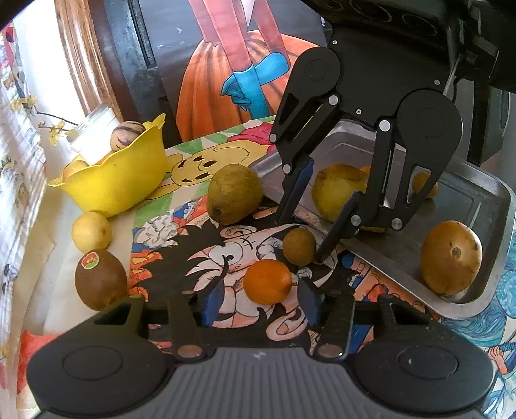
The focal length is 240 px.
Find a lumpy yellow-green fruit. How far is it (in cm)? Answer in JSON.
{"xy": [235, 192], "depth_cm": 21.5}
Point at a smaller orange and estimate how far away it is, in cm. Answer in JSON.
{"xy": [267, 281], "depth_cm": 15.3}
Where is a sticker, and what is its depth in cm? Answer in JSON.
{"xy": [90, 261], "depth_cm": 17.0}
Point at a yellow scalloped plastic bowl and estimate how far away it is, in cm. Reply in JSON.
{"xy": [108, 188], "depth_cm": 26.8}
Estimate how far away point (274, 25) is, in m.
0.578
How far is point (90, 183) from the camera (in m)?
0.250
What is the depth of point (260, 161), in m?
0.308
